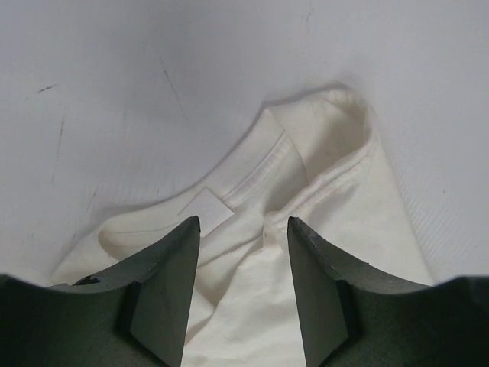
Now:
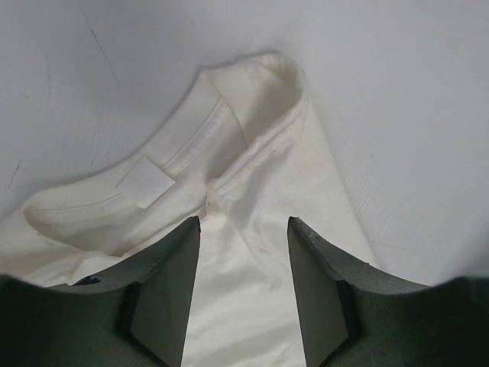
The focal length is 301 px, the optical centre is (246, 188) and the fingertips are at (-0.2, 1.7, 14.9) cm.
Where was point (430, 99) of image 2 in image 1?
out of view
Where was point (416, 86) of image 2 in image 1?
out of view
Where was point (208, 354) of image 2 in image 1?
out of view
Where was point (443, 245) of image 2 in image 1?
out of view
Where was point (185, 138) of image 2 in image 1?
[246, 171]
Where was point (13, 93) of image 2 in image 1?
[95, 129]
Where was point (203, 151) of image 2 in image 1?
[263, 185]
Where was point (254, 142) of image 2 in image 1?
[316, 180]
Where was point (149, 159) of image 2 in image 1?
[210, 190]
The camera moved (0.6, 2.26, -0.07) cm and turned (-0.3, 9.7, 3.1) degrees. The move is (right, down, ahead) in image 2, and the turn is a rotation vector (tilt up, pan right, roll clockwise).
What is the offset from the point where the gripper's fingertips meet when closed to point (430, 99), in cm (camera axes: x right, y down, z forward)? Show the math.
Match in image 1: out of view, so can't triangulate
Depth by eye ≈ 24.6 cm
Right of the camera ≈ 15.3 cm
Down from the camera ≈ -7.4 cm
Offset = (right, down, depth) - fingertips = (15.3, -7.4, 24.6) - (-0.2, 1.7, 14.9) = (15.5, -9.1, 9.7) cm
Between the fingers? no
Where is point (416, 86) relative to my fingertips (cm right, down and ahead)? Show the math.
Match in image 1: out of view, so can't triangulate
Depth by eye ≈ 23.9 cm
Right of the camera ≈ 13.7 cm
Down from the camera ≈ -8.2 cm
Offset = (right, down, depth) - fingertips = (13.7, -8.2, 23.9) - (-0.2, 1.7, 14.9) = (13.9, -9.9, 9.0) cm
Between the fingers? no
